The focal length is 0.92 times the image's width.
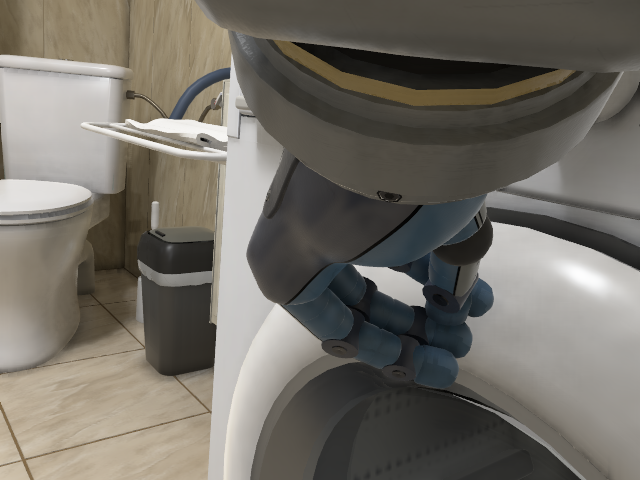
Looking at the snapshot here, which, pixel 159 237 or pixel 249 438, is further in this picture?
pixel 159 237

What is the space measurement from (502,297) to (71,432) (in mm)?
1251

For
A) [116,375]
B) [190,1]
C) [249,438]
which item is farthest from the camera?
[190,1]

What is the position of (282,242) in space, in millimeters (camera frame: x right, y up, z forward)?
(-9, -1, 145)

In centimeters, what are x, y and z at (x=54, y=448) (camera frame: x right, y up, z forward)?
(-54.0, -42.4, 120.8)

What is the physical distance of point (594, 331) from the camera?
216mm

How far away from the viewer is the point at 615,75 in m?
0.086

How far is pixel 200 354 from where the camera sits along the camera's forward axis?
5.217 ft

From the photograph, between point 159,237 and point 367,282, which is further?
point 159,237

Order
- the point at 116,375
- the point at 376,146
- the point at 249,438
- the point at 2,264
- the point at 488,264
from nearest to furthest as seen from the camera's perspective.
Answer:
the point at 376,146 < the point at 488,264 < the point at 249,438 < the point at 2,264 < the point at 116,375

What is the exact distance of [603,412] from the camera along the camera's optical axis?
0.683 feet

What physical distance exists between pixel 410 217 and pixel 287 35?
46 millimetres

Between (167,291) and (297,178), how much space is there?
1.417 metres

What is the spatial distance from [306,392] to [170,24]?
185.1 centimetres

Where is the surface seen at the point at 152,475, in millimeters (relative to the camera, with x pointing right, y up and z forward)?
(-325, -457, 1153)

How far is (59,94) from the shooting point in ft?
5.813

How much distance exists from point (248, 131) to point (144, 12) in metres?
1.903

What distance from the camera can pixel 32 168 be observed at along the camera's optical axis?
182.4 centimetres

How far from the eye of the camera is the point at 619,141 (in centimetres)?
23.7

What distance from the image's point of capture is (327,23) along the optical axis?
6.7 cm

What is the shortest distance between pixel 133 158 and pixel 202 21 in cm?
72.2

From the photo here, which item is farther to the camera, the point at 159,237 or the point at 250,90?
the point at 159,237

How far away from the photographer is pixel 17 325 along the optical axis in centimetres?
150.0
